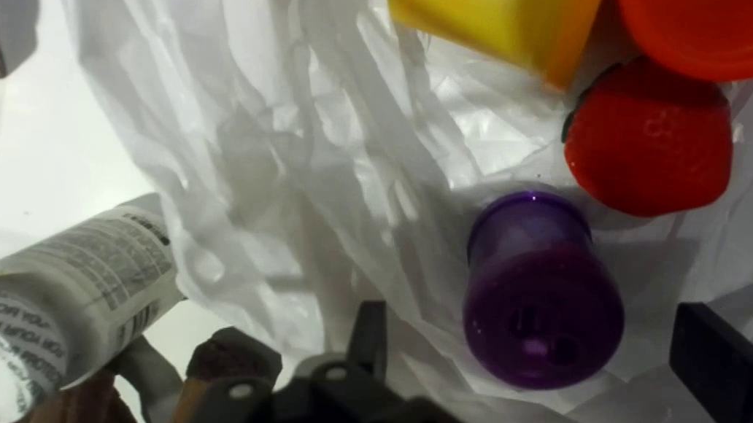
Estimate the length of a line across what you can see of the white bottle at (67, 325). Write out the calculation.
Actual size ≈ 4.6 cm
Edge pixels: (31, 245), (90, 376)
Size in pixels = sqrt((90 - 31)^2 + (376 - 245)^2) = 144 px
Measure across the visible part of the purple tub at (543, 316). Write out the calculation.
Actual size ≈ 6.7 cm
Edge pixels: (543, 192), (543, 389)
Size in pixels = 389 - 192 = 197 px
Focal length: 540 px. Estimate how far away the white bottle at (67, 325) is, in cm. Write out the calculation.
Depth = focal length * actual size / size in pixels = 540 * 4.6 / 144 = 17.2 cm
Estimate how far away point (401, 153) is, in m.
0.186
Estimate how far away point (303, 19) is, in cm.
17.4
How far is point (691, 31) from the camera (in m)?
0.121
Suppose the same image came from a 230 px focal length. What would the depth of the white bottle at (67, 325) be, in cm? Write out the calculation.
Depth = focal length * actual size / size in pixels = 230 * 4.6 / 144 = 7.3 cm
